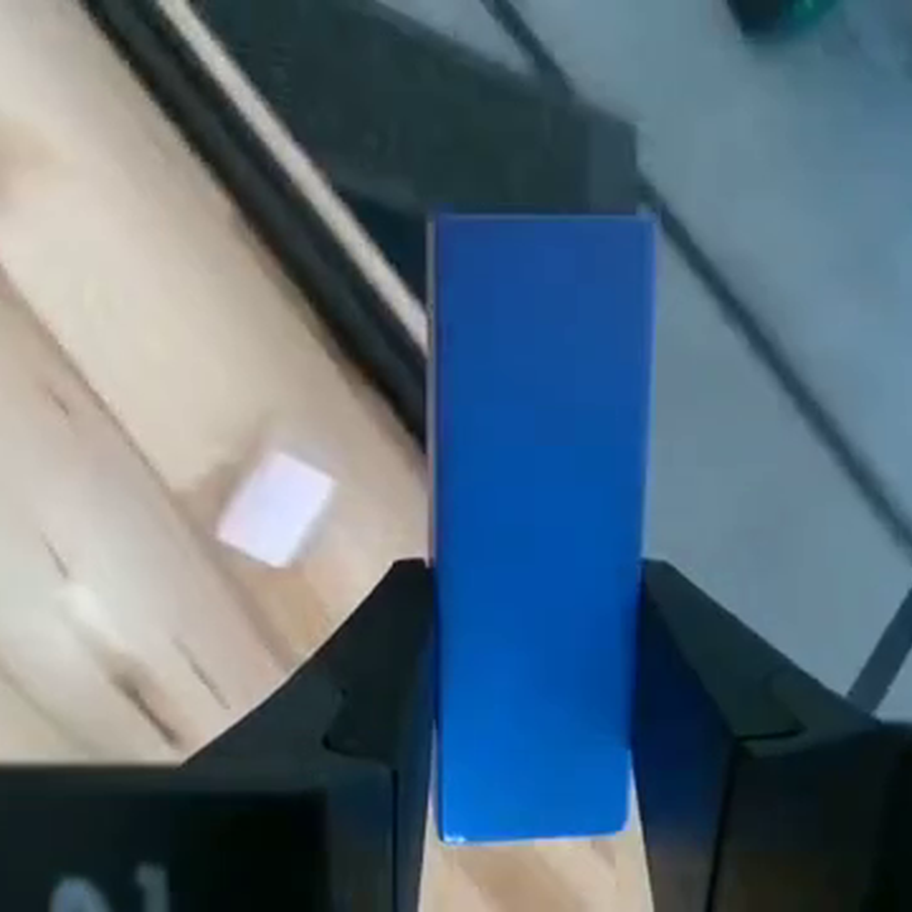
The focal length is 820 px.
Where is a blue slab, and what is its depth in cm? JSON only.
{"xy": [540, 277], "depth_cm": 8.6}
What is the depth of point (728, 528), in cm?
158.7
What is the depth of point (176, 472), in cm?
29.7
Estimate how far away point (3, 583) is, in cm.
26.1
